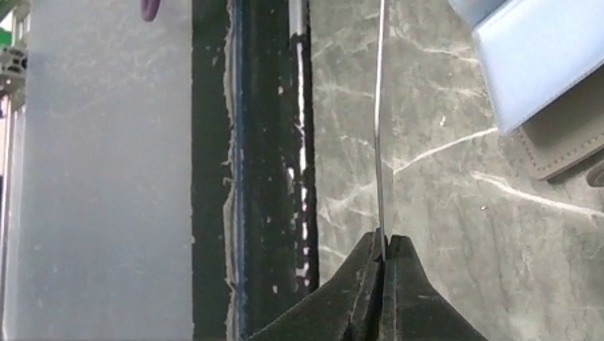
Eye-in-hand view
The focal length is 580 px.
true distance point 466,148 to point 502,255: 0.050 m
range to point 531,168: 0.216 m
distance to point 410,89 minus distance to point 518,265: 0.056 m
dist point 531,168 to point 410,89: 0.083 m
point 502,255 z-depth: 0.230 m
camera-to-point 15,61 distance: 0.770 m
